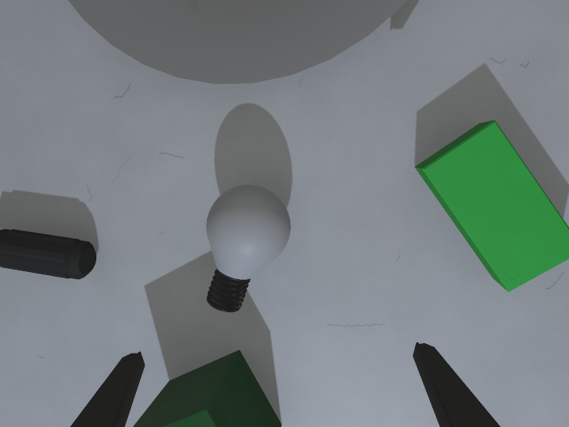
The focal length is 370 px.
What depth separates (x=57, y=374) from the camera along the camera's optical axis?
8.58 inches

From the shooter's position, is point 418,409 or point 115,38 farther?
point 418,409

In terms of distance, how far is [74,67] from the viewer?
0.185m

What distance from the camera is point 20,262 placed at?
0.609 ft

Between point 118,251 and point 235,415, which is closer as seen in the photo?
point 235,415

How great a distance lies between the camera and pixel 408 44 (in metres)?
0.158

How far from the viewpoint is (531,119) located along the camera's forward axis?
15.4 cm

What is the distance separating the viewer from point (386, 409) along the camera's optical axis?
186 mm

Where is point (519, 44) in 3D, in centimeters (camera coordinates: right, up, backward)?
(9.5, 6.8, -15.1)

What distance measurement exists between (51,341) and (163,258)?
0.294ft

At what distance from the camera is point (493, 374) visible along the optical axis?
0.174 m

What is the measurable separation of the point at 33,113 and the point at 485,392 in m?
0.264

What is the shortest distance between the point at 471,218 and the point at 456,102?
5.1 centimetres

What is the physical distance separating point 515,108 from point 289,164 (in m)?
0.098

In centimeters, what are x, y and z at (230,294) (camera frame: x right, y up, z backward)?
(-2.4, -3.5, -16.2)

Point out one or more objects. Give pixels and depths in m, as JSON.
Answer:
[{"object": "block", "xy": [497, 205], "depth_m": 0.144}, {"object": "screwdriver", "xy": [46, 254], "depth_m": 0.182}, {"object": "bulb", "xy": [243, 240], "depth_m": 0.146}]

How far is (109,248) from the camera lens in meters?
0.198
